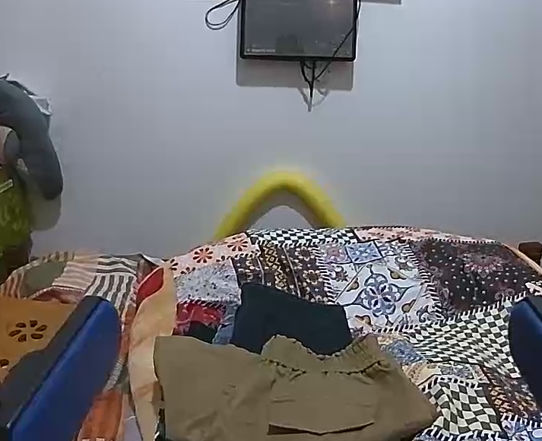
The depth of the point at (204, 206) is 1.8 m.
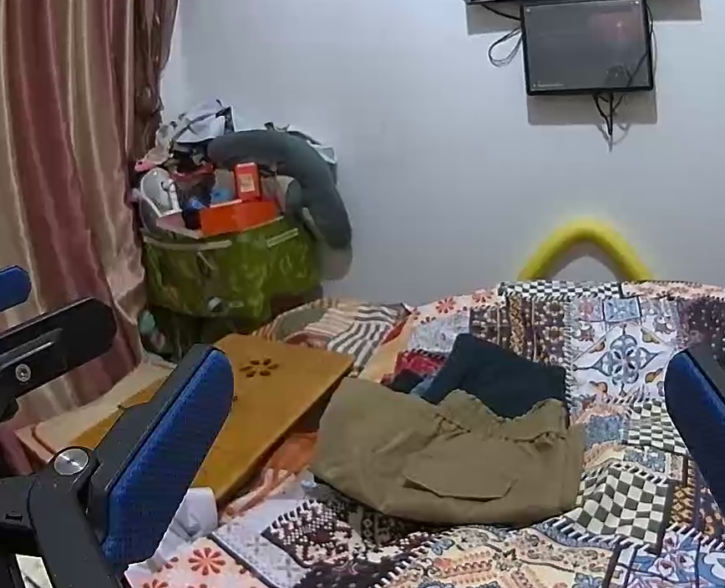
The depth of the point at (55, 167) is 1.5 m.
